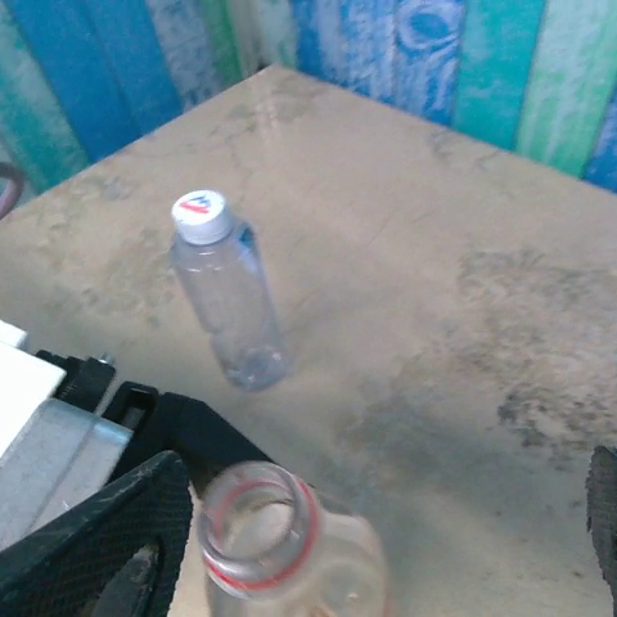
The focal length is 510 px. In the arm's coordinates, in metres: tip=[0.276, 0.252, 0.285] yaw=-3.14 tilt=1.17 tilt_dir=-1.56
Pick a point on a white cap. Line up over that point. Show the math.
White cap: pixel (202, 217)
Going straight down, the gripper lands: below the picture
Gap right in the picture ≈ -0.111 m
Gap up in the picture ≈ 0.192 m
Picture right, in the arm's axes = (cos(yaw), sin(yaw)) = (cos(-3.14), sin(-3.14)) = (-1.000, -0.002)
Picture up, in the arm's axes = (-sin(yaw), cos(yaw)) = (0.002, -1.000)
Move = gap right × picture right + gap up × picture up = -0.111 × (-1.000, -0.002) + 0.192 × (0.002, -1.000) = (0.111, -0.192) m
Target = tip + move = (0.276, 0.252) + (0.111, -0.192) = (0.387, 0.060) m
Distance to move = √(0.111² + (-0.192)²) = 0.222 m
Lined up before moving (within 0.02 m)? 0.222 ≥ 0.02, so no
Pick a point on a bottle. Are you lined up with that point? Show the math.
Bottle: pixel (216, 260)
Going straight down, the gripper lands: below the picture
Gap right in the picture ≈ -0.110 m
Gap up in the picture ≈ 0.184 m
Picture right, in the arm's axes = (cos(yaw), sin(yaw)) = (cos(-3.14), sin(-3.14)) = (-1.000, -0.002)
Picture up, in the arm's axes = (-sin(yaw), cos(yaw)) = (0.002, -1.000)
Move = gap right × picture right + gap up × picture up = -0.110 × (-1.000, -0.002) + 0.184 × (0.002, -1.000) = (0.110, -0.184) m
Target = tip + move = (0.276, 0.252) + (0.110, -0.184) = (0.386, 0.068) m
Distance to move = √(0.110² + (-0.184)²) = 0.214 m
Lined up (within 0.02 m)? 0.214 ≥ 0.02, so no
